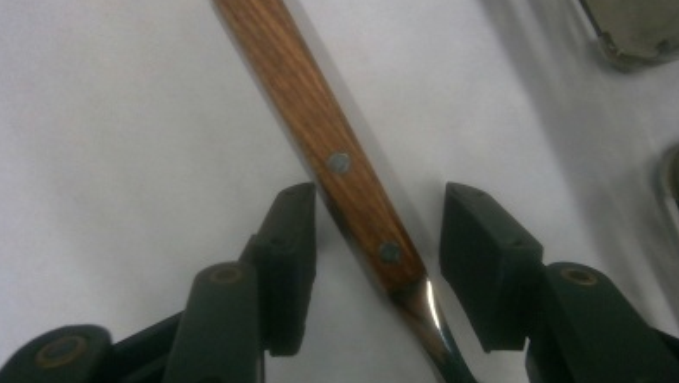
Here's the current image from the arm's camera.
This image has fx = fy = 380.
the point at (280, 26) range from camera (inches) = 4
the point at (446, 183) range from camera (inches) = 4
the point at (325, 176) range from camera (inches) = 4
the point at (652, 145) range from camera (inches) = 4
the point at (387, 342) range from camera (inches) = 5
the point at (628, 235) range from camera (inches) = 4
